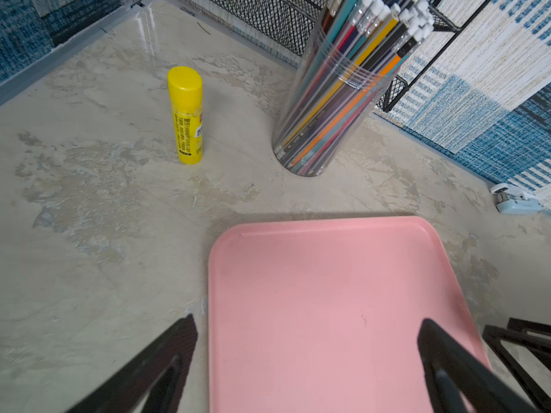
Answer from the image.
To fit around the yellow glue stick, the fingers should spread 1.0 inches.
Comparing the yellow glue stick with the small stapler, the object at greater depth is the small stapler.
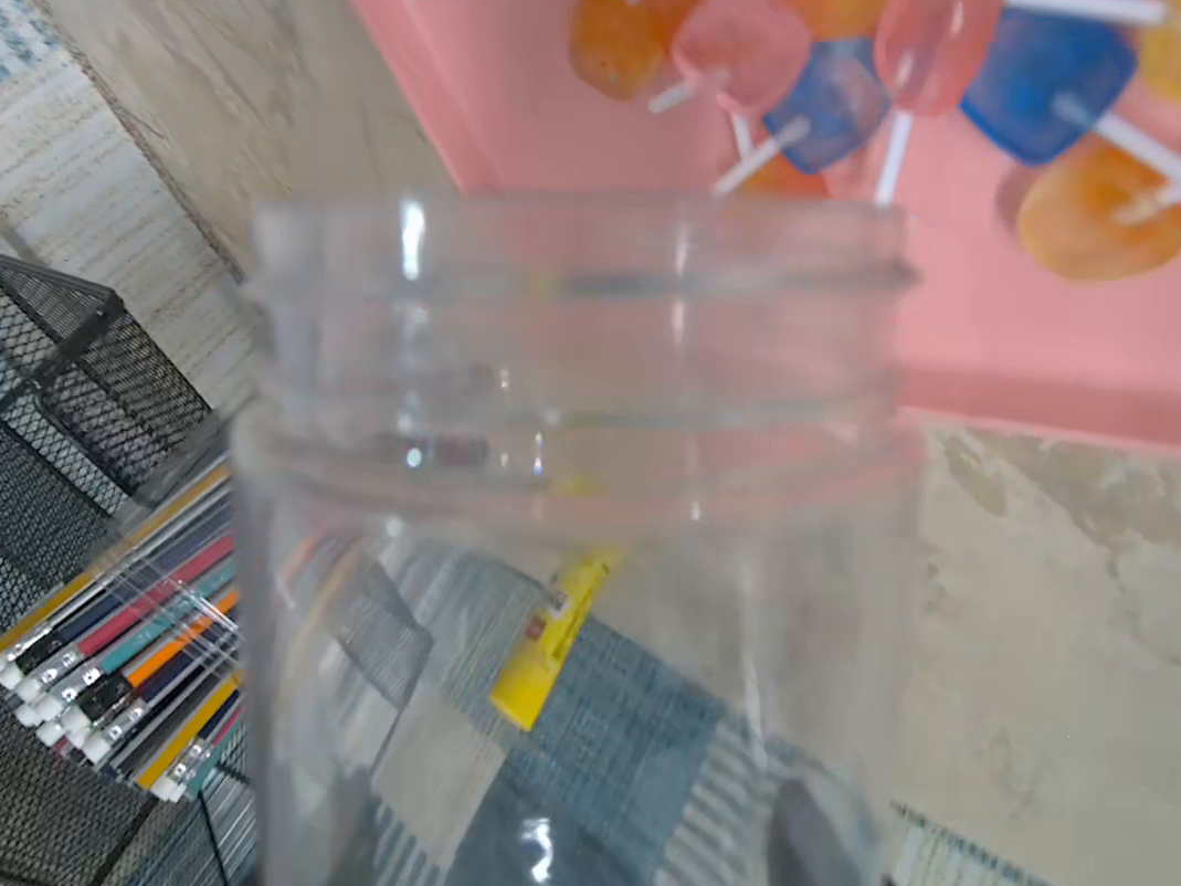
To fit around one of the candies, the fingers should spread 0.8 inches.
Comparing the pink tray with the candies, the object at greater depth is the pink tray.
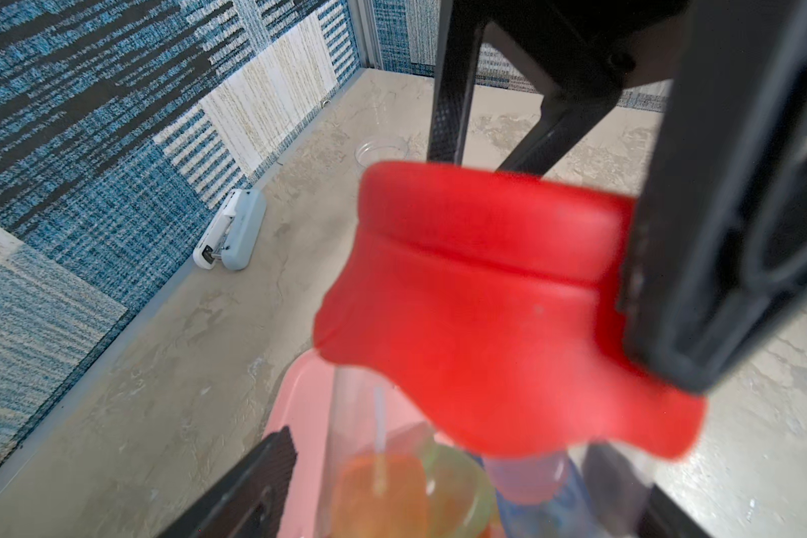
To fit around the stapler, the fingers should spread 2.1 inches.
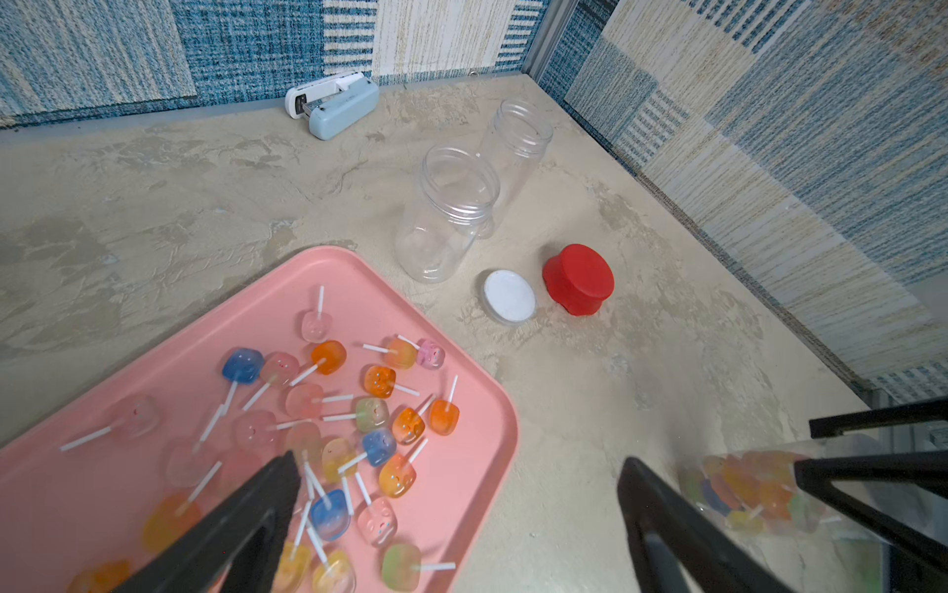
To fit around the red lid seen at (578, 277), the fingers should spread 2.6 inches.
